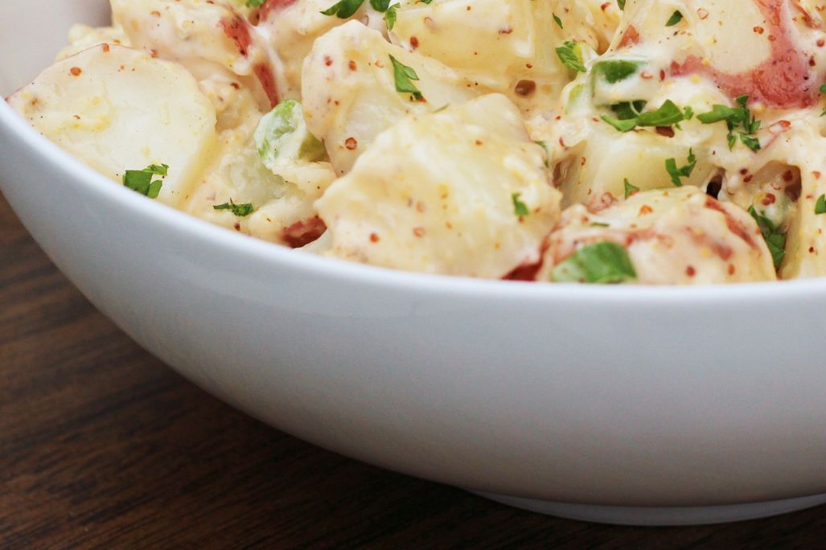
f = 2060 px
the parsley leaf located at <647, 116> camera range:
0.330 meters
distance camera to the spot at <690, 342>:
0.279 meters
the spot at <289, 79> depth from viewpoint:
0.363 meters
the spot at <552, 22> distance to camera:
0.349 meters
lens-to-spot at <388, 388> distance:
0.293 meters
